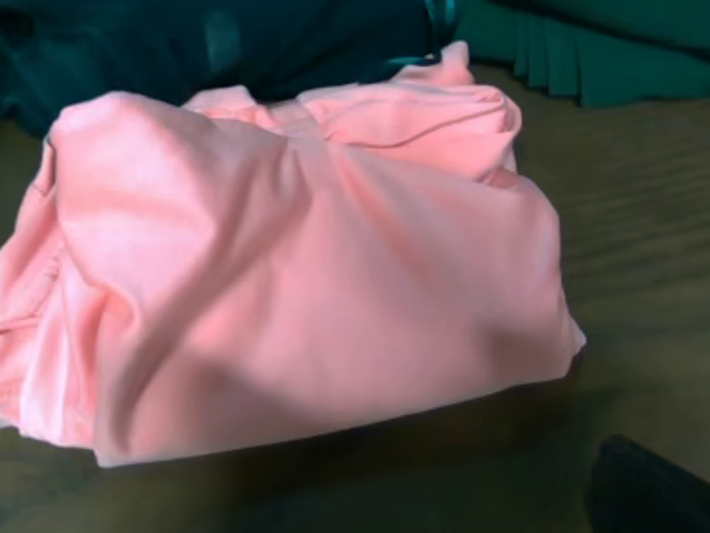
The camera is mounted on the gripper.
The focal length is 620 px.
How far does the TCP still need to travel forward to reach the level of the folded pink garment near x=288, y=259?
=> About 5.9 centimetres.
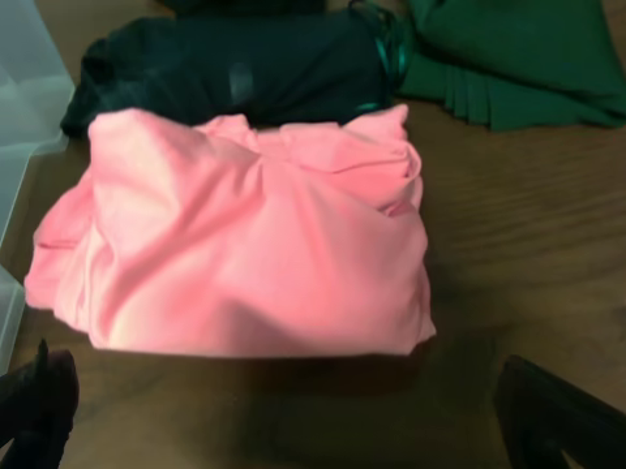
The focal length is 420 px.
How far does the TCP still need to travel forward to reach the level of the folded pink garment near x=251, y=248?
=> About 5.4 centimetres.
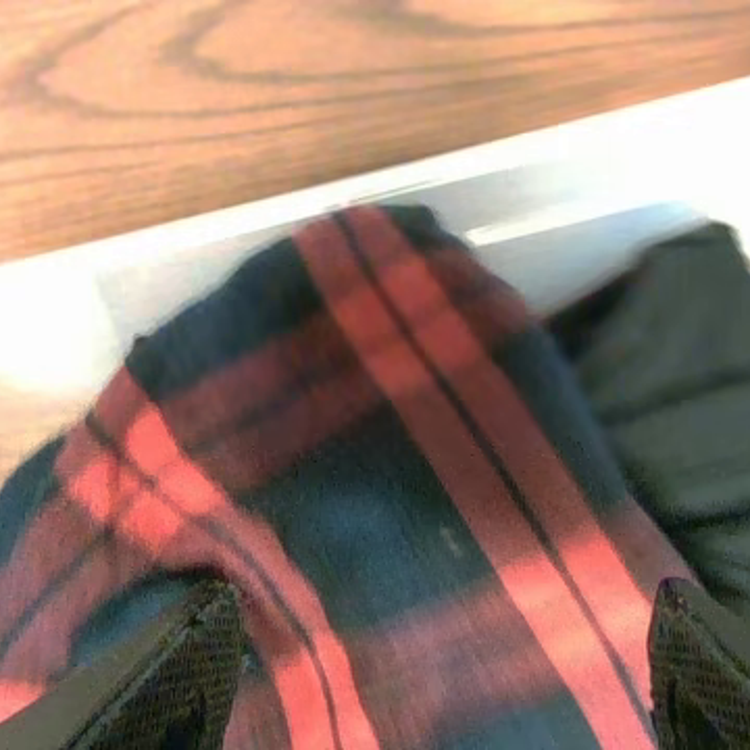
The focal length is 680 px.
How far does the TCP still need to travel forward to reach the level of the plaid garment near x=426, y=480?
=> About 7.8 centimetres.
